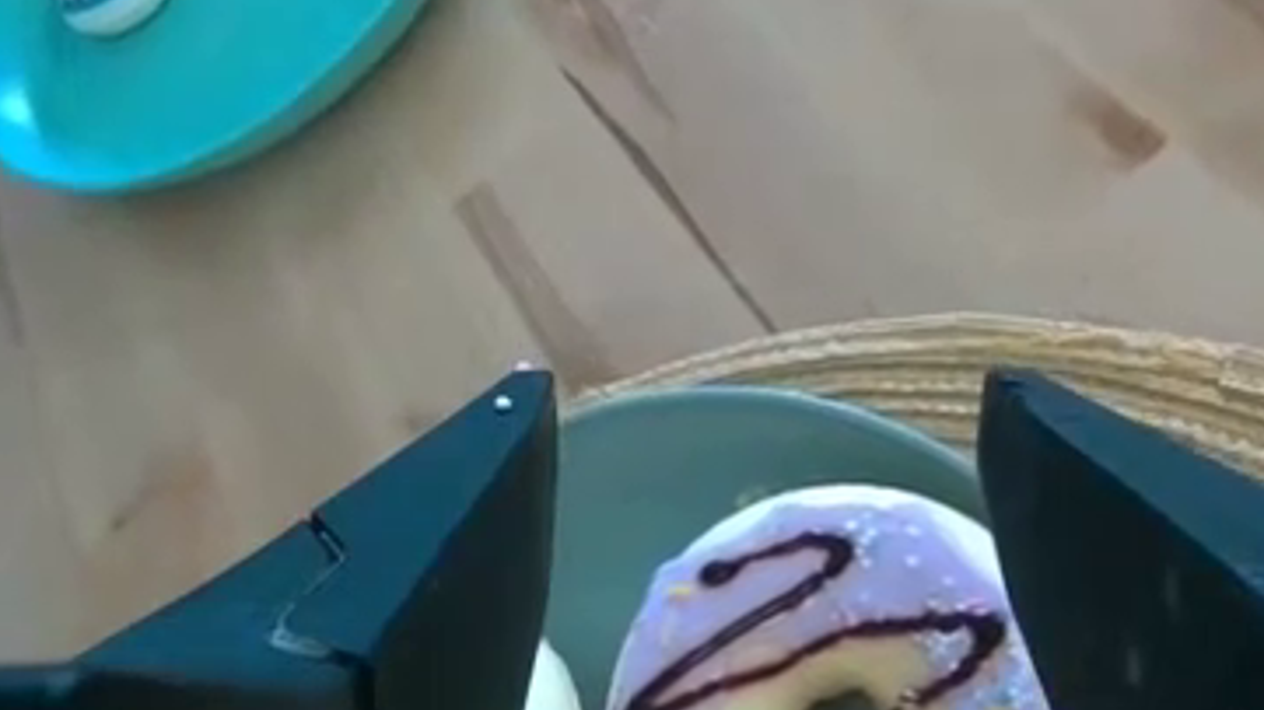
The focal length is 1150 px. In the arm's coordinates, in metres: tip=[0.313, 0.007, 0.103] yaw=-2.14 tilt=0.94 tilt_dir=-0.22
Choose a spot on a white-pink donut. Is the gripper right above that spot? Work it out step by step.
White-pink donut: pixel (835, 596)
Going straight down, the gripper lands at: (984, 596)
Offset right in the picture ~ -0.024 m
Offset up in the picture ~ 0.002 m
Picture right, in the arm's axes = (cos(yaw), sin(yaw)) = (cos(-2.14), sin(-2.14)) = (-0.539, -0.842)
Picture up, in the arm's axes = (-sin(yaw), cos(yaw)) = (0.842, -0.539)
Move = offset right * picture right + offset up * picture up = -0.024 * (-0.539, -0.842) + 0.002 * (0.842, -0.539) = (0.015, 0.019) m
Goal = tip + move = (0.313, 0.007) + (0.015, 0.019) = (0.328, 0.026) m
Distance to move = sqrt(0.015**2 + 0.019**2) = 0.024 m
Lined up (within 0.02 m)? 0.024 >= 0.02, so no
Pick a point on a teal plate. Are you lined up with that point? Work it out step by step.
Teal plate: pixel (110, 117)
Going straight down, the gripper lands at: (984, 596)
Offset right in the picture ~ -0.254 m
Offset up in the picture ~ 0.171 m
Picture right, in the arm's axes = (cos(yaw), sin(yaw)) = (cos(-2.14), sin(-2.14)) = (-0.539, -0.842)
Picture up, in the arm's axes = (-sin(yaw), cos(yaw)) = (0.842, -0.539)
Move = offset right * picture right + offset up * picture up = -0.254 * (-0.539, -0.842) + 0.171 * (0.842, -0.539) = (0.281, 0.122) m
Goal = tip + move = (0.313, 0.007) + (0.281, 0.122) = (0.594, 0.129) m
Distance to move = sqrt(0.281**2 + 0.122**2) = 0.306 m
Lined up (within 0.02 m)? 0.306 >= 0.02, so no
